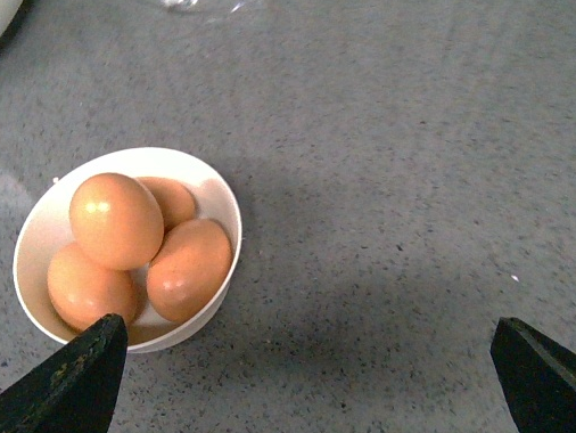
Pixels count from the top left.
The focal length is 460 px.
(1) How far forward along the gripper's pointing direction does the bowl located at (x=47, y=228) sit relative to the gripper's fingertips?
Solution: Around 5.5 inches
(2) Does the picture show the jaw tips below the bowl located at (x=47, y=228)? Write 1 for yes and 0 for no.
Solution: 1
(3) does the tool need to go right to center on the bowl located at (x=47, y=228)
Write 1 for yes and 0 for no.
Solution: 0
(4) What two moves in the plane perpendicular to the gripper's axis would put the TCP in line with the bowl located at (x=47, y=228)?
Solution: 5.0 inches left, then 2.2 inches down
